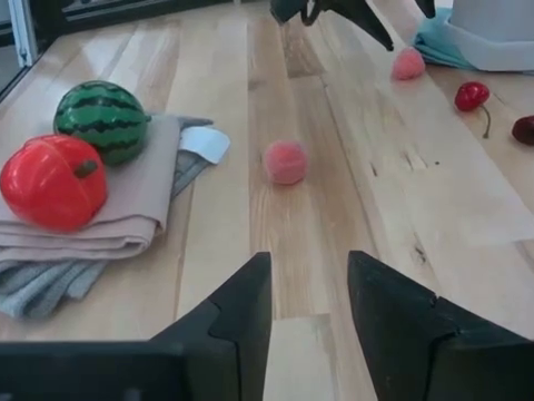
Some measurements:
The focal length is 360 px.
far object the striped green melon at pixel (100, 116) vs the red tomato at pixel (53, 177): the striped green melon
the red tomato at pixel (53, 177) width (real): 5.8 centimetres
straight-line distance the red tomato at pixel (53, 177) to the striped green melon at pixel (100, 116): 5.6 centimetres
